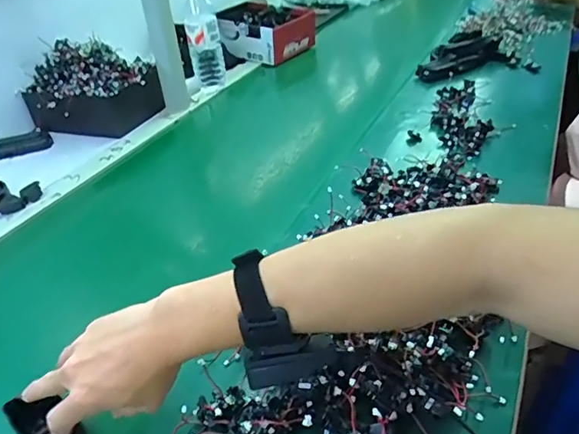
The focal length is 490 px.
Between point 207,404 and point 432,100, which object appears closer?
point 207,404

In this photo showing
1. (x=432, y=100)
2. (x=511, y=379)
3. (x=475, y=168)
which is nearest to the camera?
(x=511, y=379)

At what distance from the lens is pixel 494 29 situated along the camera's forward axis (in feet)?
4.93

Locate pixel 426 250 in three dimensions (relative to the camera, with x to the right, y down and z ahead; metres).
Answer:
(0.084, 0.021, 0.302)

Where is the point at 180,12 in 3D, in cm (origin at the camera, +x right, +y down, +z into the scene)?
(-24.2, -45.2, 112.0)

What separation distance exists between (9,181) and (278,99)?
794 mm

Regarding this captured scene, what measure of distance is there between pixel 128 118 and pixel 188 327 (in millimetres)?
738

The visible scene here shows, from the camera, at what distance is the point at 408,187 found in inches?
26.01

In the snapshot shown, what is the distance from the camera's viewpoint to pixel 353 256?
1.029 ft

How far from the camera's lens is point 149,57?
3.538 ft

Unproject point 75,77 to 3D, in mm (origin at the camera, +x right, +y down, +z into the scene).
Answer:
(-423, -274, 986)

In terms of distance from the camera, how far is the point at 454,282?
11.60 inches

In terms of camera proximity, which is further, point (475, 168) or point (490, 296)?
point (475, 168)

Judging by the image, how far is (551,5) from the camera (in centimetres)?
166.7

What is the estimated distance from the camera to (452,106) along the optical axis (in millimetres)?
953

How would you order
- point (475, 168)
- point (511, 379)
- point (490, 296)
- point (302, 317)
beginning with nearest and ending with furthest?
point (490, 296), point (302, 317), point (511, 379), point (475, 168)

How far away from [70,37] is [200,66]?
0.28 metres

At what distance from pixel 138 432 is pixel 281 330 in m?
0.20

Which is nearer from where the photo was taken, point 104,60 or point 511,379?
point 511,379

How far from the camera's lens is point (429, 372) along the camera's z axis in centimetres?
42.1

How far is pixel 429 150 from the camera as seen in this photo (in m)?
0.85

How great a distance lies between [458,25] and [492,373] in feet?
4.63

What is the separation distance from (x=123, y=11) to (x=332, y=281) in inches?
35.56
